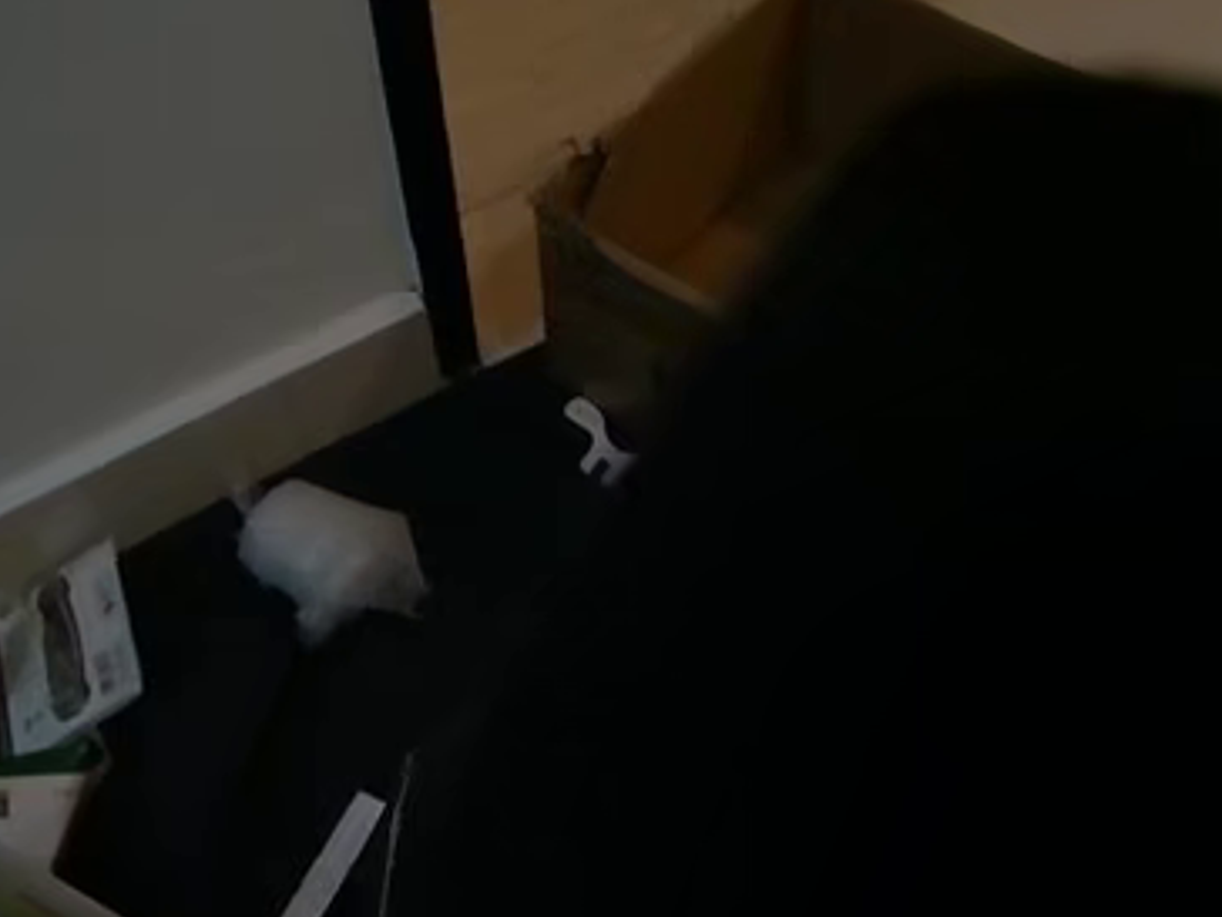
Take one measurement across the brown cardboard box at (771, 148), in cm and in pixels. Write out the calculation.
Actual span ≈ 33.6 cm
Edge pixels: (548, 341), (932, 10)
Apparent span = √((932 − 548)² + (341 − 10)²) = 507 px
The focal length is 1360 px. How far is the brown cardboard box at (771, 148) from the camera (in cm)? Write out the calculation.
Depth = focal length × actual span / apparent span = 1360 × 33.6 / 507 = 90.1 cm
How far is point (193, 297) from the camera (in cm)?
76.0
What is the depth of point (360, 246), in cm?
80.6
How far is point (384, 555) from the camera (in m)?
0.776
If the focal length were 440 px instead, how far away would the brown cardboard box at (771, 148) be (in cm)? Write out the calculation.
Depth = focal length × actual span / apparent span = 440 × 33.6 / 507 = 29.2 cm
